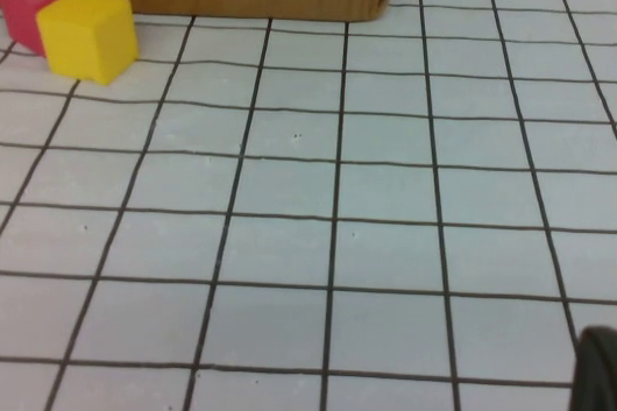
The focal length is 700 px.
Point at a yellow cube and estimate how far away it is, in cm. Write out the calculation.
Pixel: (87, 33)
Opposite edges: (45, 45), (134, 29)
Span in the image = sqrt((134 - 45)^2 + (45 - 29)^2) = 90 px
Actual span ≈ 4.6 cm
Distance from the camera = focal length * actual span / span in the image = 700 * 4.6 / 90 = 35.8 cm
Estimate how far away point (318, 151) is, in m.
0.348
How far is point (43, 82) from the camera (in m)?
0.375
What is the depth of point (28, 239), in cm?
30.0
